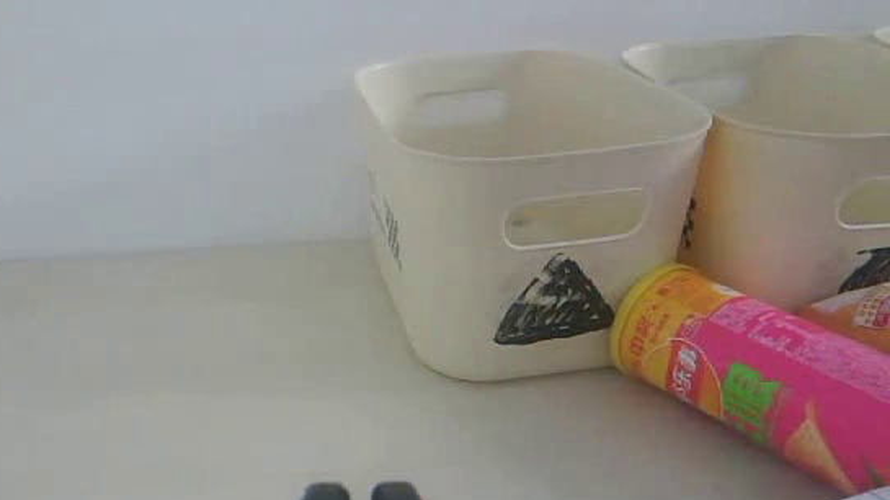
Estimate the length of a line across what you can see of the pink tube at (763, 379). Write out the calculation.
Actual size ~ 6.3 cm
Opposite edges: (736, 428), (798, 317)
Apparent size = sqrt((798 - 736)**2 + (428 - 317)**2) = 127 px
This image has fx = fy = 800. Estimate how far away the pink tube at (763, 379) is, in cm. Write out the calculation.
Depth = focal length * actual size / apparent size = 800 * 6.3 / 127 = 39.7 cm
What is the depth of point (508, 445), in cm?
44.1
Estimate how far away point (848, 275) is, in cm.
46.3
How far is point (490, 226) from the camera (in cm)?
43.0
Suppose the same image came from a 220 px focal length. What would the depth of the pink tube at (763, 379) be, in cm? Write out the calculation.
Depth = focal length * actual size / apparent size = 220 * 6.3 / 127 = 10.9 cm
